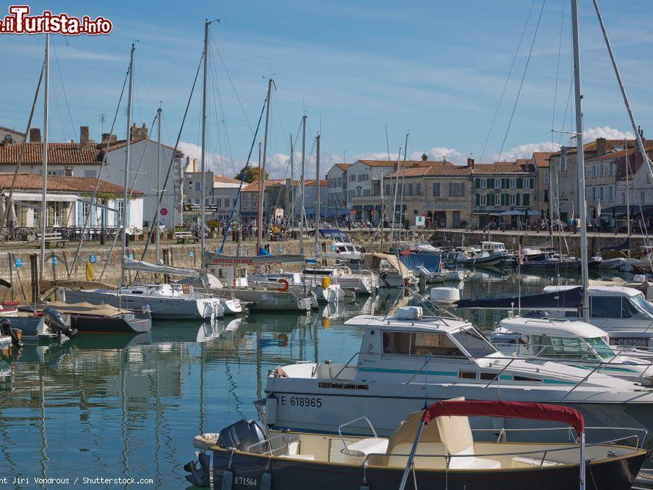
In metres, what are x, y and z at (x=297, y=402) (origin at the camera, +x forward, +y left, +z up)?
(16.88, 0.60, -3.22)

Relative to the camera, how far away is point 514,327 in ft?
64.9

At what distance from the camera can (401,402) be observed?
1650cm

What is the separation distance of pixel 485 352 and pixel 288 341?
1678cm

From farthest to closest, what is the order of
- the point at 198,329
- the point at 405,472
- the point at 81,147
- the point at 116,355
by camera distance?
the point at 81,147 → the point at 198,329 → the point at 116,355 → the point at 405,472

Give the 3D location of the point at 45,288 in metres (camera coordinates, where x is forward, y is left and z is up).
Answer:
(39.09, 13.26, -2.05)

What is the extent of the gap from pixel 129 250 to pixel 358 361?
3212 cm

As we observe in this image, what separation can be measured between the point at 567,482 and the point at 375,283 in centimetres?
4037

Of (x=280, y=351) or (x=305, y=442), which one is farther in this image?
(x=280, y=351)

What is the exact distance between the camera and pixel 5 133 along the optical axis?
77.6 metres

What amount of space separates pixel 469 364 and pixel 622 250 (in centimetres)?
5816

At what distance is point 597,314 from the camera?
81.1 ft

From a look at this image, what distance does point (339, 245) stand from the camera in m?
64.5

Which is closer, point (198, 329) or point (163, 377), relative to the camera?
point (163, 377)

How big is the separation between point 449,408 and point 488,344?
20.5ft

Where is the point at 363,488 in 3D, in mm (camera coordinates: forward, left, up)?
(12366, -549, -3649)

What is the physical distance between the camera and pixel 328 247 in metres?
70.1

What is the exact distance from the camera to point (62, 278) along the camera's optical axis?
42.1 meters

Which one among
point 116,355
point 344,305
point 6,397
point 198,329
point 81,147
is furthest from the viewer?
point 81,147

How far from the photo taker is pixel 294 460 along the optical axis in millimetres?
12946

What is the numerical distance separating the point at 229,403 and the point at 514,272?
50.7 m

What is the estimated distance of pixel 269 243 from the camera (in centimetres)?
6317

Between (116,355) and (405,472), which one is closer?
(405,472)
